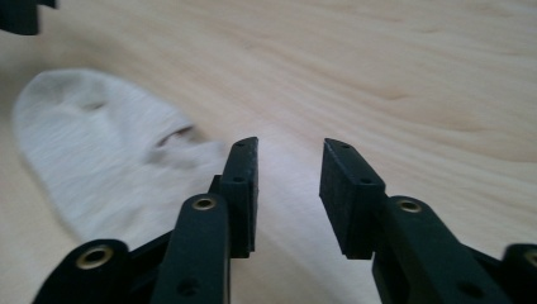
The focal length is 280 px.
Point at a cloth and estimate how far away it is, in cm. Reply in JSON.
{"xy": [119, 162], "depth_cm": 17.1}
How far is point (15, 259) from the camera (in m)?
0.142
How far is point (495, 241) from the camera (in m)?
0.133
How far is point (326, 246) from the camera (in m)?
0.136
